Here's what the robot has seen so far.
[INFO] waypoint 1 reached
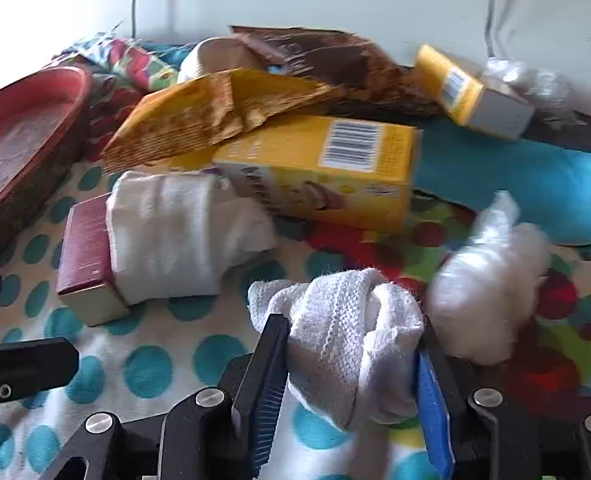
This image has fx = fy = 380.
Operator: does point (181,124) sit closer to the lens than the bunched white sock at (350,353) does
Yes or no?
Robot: No
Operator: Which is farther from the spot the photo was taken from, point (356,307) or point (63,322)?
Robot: Point (63,322)
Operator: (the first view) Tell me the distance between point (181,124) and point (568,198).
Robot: 0.199 m
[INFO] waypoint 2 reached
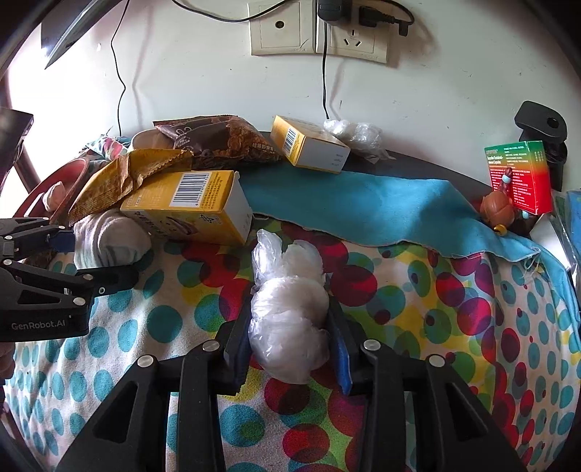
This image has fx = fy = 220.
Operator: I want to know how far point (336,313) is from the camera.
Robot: 0.100 m
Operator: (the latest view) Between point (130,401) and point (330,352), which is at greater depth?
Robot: Point (330,352)
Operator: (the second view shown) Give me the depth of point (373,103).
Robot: 0.417 m
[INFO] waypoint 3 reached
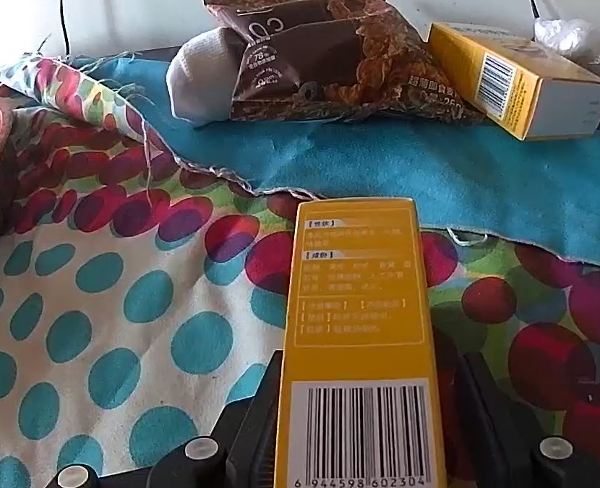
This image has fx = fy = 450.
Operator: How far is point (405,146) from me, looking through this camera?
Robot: 0.181 m
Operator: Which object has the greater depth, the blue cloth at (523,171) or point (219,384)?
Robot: The blue cloth at (523,171)
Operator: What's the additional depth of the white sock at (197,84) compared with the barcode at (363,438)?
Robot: 0.119 m
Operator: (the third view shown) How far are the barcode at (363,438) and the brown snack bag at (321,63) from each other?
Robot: 0.145 m
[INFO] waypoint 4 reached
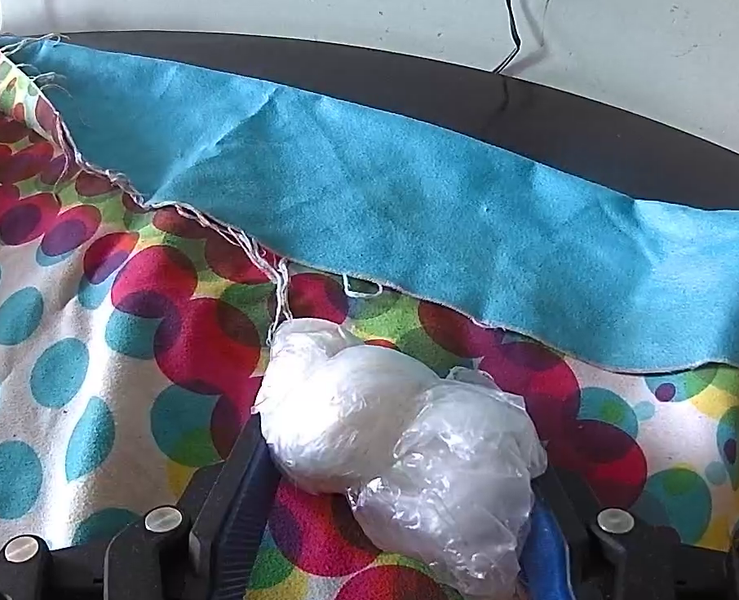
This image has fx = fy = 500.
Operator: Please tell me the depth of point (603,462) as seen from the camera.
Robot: 0.112 m
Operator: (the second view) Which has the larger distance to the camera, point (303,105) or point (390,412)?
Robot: Point (303,105)
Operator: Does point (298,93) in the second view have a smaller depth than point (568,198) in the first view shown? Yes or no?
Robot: No
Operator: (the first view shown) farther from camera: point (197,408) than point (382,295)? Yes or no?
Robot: No
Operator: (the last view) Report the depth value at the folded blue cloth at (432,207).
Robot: 0.168 m
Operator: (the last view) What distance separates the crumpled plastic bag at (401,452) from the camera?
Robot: 0.096 m
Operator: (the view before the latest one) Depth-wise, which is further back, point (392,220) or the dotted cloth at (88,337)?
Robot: The dotted cloth at (88,337)
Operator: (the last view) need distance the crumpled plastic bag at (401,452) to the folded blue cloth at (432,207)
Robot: 0.096 m
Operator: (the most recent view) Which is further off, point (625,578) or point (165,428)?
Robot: Point (165,428)
